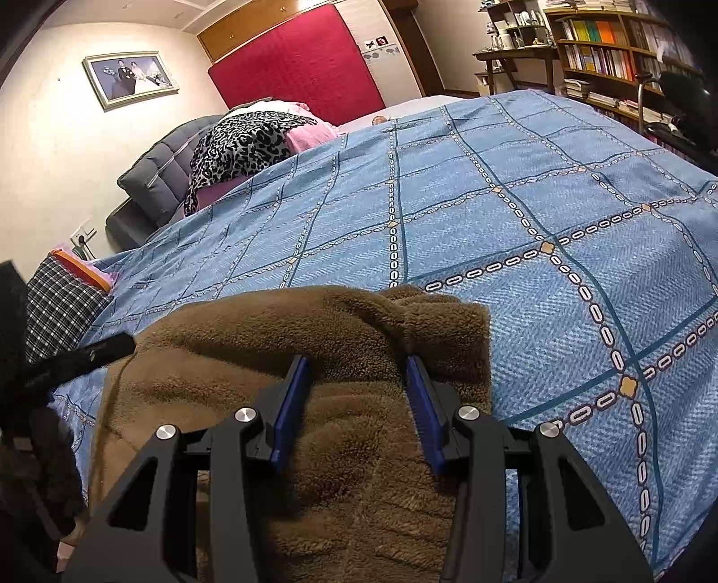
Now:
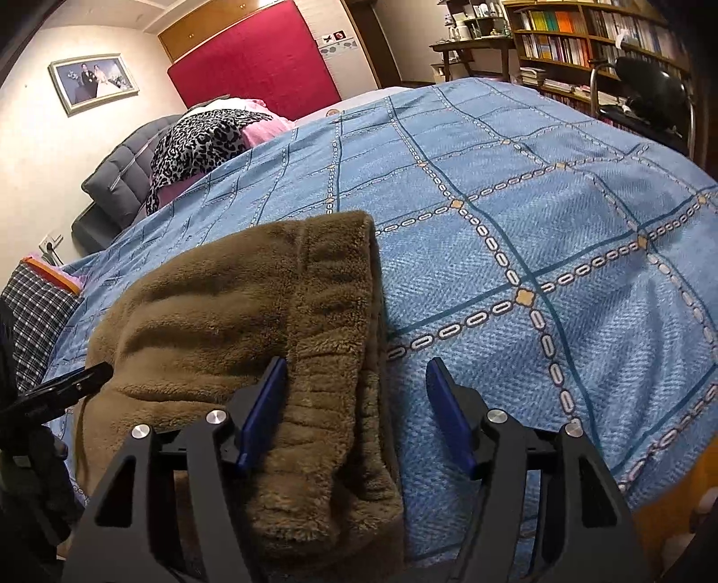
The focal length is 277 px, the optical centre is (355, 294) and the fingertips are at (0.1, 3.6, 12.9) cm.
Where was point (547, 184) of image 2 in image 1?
[639, 234]
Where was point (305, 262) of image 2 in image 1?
[406, 351]
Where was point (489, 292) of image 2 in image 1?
[594, 380]
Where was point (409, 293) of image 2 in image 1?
[506, 376]
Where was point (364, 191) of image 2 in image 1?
[432, 216]
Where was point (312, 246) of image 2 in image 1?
[414, 336]
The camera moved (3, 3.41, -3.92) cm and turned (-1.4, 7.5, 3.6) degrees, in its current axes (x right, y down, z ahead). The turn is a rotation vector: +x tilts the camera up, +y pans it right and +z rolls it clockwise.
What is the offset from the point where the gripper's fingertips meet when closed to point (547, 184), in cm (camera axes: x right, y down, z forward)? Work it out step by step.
Match in image 1: (639, 234)
Lens distortion: significant, but it mostly cancels in the depth
Without the rotation = (639, 234) rotated by (1.4, -7.5, -3.6) degrees = (571, 219)
Parallax in y = 219 - 184 = 35 px
Pixels from centre = 219 - 294 = -75 px
Depth = (focal length * move down - pixels from centre * move ahead) / parallax = (277 * 3.41 - (-75) * (-3.92)) / 35 = (944.57 - 294) / 35 = 650.57 / 35 = 18.6 cm
Right of the camera ≈ 16.9 cm
Down from the camera ≈ -9.7 cm
Offset = (right, down, depth) - fingertips = (16.9, -9.7, 18.6) - (0.1, 3.6, 12.9) = (16.8, -13.3, 5.7) cm
Would closing now pinch that exact spot? no
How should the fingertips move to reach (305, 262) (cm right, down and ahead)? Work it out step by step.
Match in image 1: (406, 351)
Lens distortion: small
Without the rotation = (406, 351) rotated by (1.4, -7.5, -3.6) degrees = (372, 341)
Parallax in y = 341 - 262 = 79 px
Pixels from centre = 341 - 294 = 47 px
Depth = (focal length * move down - pixels from centre * move ahead) / parallax = (277 * 3.41 - 47 * (-3.92)) / 79 = (944.57 - (-184.24)) / 79 = 1128.81 / 79 = 14.3 cm
Right of the camera = (x - centre x) * depth / focal length = (305 - 355) * 14.3 / 277 = -2.6 cm
Down from the camera = (y - centre y) * depth / focal length = (262 - 294) * 14.3 / 277 = -1.7 cm
Offset = (right, down, depth) - fingertips = (-2.6, -1.7, 14.3) - (0.1, 3.6, 12.9) = (-2.7, -5.3, 1.4) cm
Would closing now pinch that exact spot? no
